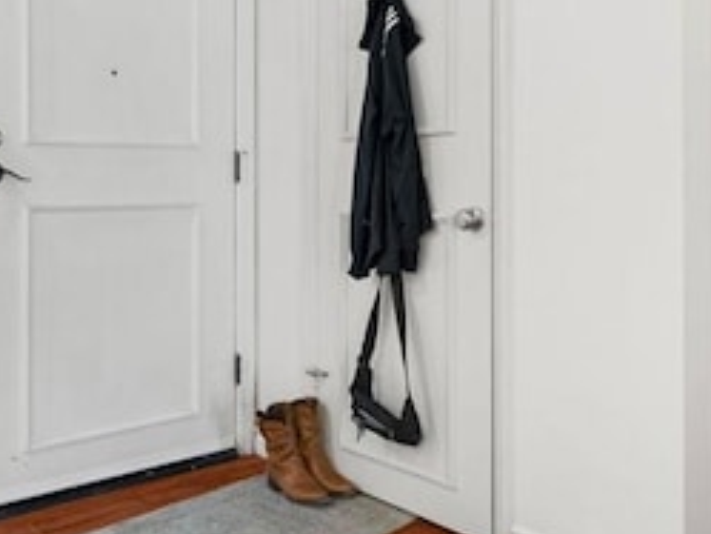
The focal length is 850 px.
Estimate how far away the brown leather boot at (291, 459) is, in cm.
274.4
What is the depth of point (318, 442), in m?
2.77
